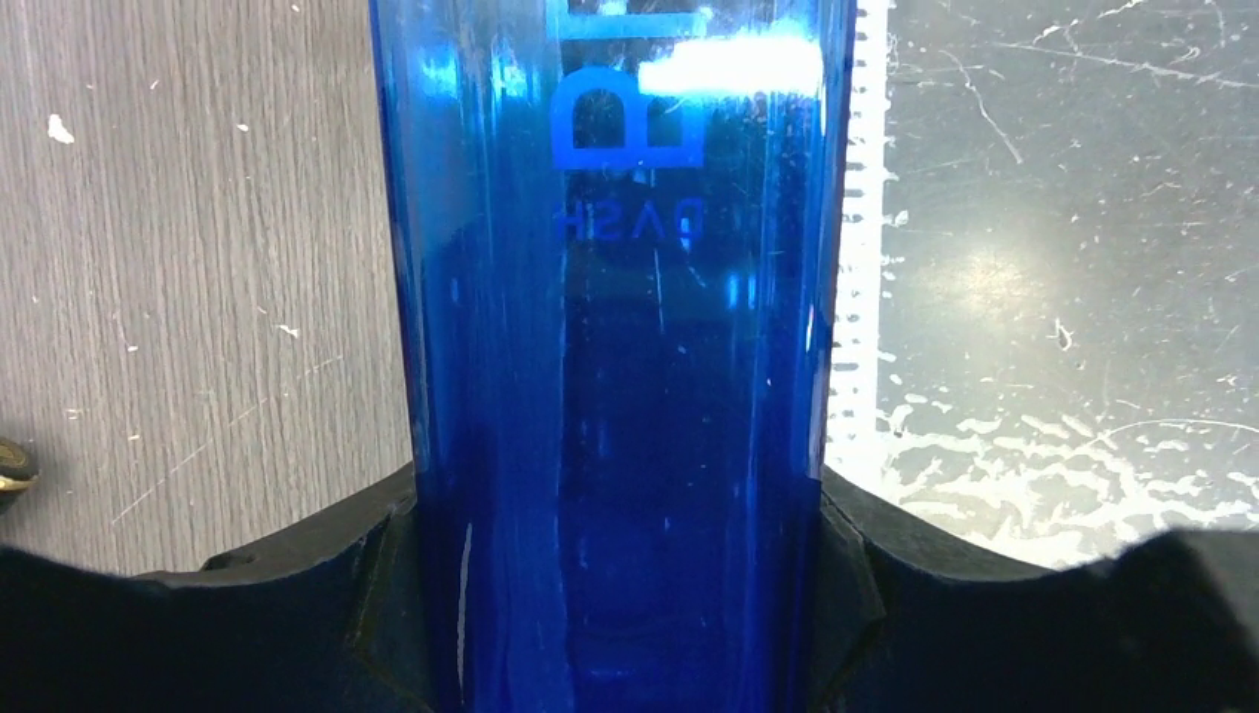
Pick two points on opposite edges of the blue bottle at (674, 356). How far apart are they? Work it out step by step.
Physical size ≈ 5.8 cm
Edge pixels: (406, 356), (827, 356)
Size in the image = 827 - 406 = 421 px
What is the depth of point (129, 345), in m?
0.244
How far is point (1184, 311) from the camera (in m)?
0.309
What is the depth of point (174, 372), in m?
0.247
